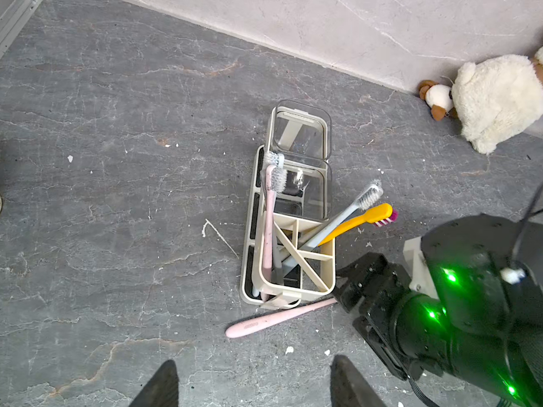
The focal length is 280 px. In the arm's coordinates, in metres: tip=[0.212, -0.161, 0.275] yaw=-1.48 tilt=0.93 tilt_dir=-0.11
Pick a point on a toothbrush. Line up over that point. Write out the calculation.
Toothbrush: at (379, 215)
Spot straight below the gripper: (197, 365)
Error right in the picture ≈ 0.133 m
Error up in the picture ≈ 0.112 m
Picture right, in the arm's axes = (cos(yaw), sin(yaw)) = (cos(-1.48), sin(-1.48)) = (0.091, -0.996)
Picture up, in the arm's axes = (-sin(yaw), cos(yaw)) = (0.996, 0.091)
Move = error right * picture right + error up * picture up = 0.133 * (0.091, -0.996) + 0.112 * (0.996, 0.091) = (0.124, -0.122) m
New position = tip + move = (0.212, -0.161) + (0.124, -0.122) = (0.336, -0.283) m
Length of the move = sqrt(0.124^2 + (-0.122)^2) = 0.174 m
Lined up before moving (within 0.02 m)? 0.174 >= 0.02, so no
